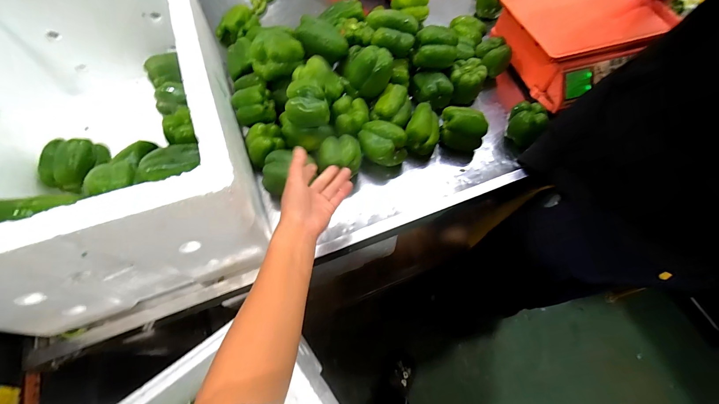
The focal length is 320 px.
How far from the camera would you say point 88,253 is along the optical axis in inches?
13.32

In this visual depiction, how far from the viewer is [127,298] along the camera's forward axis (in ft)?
1.573

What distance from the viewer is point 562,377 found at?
3.811 ft

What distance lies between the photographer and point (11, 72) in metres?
0.547

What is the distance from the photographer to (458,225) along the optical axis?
1122 mm

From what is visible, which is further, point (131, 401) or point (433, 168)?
point (433, 168)

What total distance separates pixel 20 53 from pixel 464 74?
2.734 feet

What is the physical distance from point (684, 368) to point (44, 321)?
6.084 ft

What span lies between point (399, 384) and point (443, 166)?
2.665ft

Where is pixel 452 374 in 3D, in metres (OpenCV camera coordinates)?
(0.333, 0.615, 1.128)

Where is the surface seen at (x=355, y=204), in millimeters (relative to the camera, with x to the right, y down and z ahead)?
(-8, 6, 630)

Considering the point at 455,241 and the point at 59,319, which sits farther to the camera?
the point at 455,241

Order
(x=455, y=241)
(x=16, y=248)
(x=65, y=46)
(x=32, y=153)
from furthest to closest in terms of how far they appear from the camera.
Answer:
(x=455, y=241)
(x=65, y=46)
(x=32, y=153)
(x=16, y=248)

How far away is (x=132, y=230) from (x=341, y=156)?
314 mm

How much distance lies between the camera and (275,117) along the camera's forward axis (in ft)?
2.085

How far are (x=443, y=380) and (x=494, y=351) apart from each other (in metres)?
0.210

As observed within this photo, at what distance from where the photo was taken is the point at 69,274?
14.23 inches

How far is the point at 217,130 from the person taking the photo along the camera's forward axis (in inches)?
14.25

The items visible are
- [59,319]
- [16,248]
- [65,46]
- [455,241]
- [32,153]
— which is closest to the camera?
[16,248]

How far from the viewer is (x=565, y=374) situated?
1.164 metres

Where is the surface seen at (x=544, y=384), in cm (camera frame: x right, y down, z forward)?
(68.2, 67.3, 116.2)

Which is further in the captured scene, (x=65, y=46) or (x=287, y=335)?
(x=65, y=46)

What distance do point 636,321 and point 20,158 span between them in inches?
68.80
